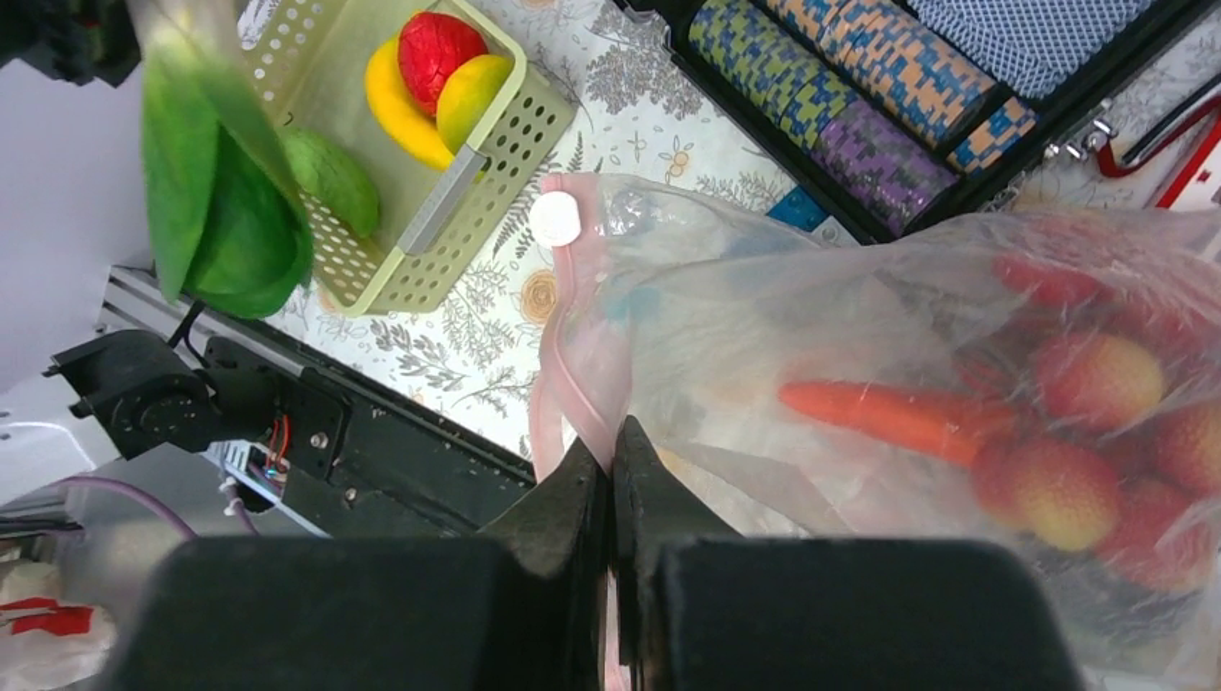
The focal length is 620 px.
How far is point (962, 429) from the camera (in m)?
0.28
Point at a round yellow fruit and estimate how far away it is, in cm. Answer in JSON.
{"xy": [477, 79], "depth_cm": 39.2}
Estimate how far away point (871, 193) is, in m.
0.32
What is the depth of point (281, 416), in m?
0.54
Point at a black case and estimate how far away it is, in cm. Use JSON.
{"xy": [1142, 42], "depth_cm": 27.7}
